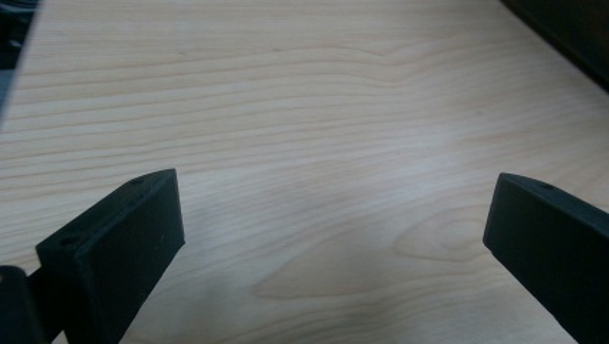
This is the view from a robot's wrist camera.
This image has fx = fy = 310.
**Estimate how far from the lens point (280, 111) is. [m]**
About 0.166 m.

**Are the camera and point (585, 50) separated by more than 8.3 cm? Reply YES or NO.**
YES.

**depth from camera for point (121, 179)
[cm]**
About 13.6 cm.

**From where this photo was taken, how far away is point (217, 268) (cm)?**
About 12.0 cm.

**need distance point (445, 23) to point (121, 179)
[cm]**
About 23.3 cm.

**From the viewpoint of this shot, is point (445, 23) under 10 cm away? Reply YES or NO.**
NO.

